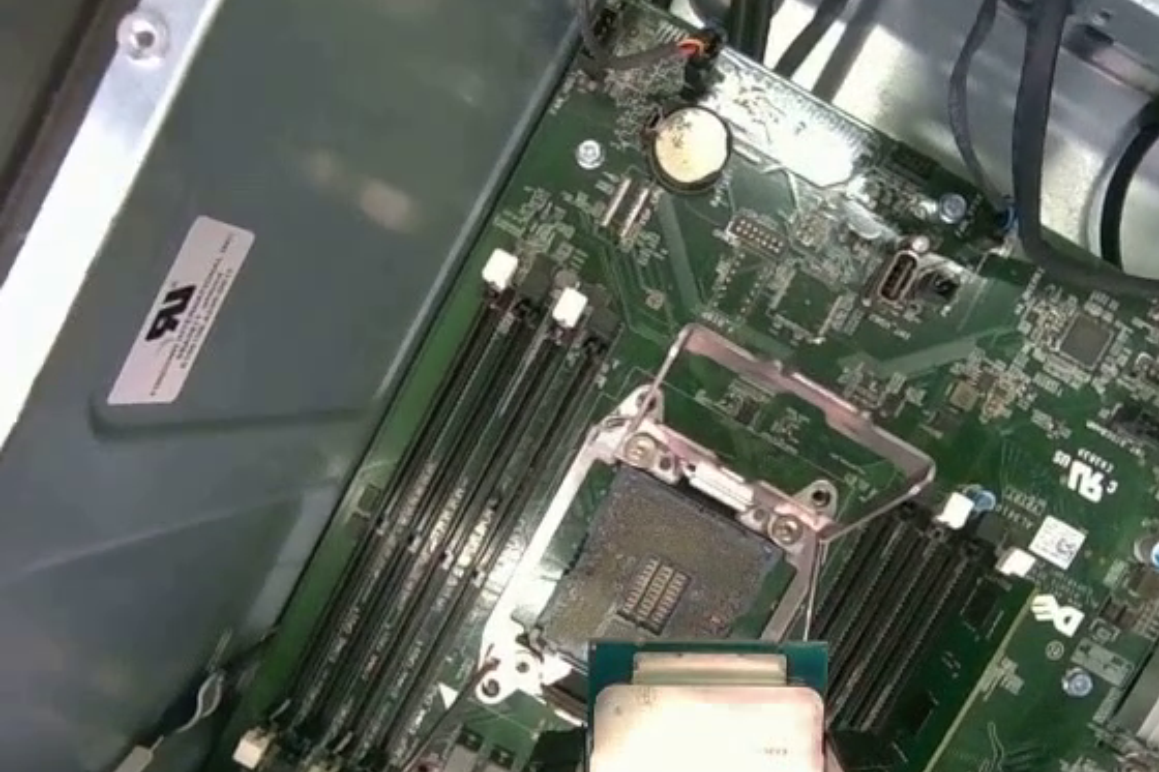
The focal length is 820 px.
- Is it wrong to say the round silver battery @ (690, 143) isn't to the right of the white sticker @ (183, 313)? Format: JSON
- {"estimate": "yes"}
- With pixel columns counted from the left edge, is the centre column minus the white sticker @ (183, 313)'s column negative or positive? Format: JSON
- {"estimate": "positive"}
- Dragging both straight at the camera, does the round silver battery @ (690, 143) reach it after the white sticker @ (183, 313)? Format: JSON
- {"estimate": "yes"}
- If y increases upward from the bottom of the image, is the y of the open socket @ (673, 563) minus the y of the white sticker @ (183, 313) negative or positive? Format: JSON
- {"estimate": "negative"}
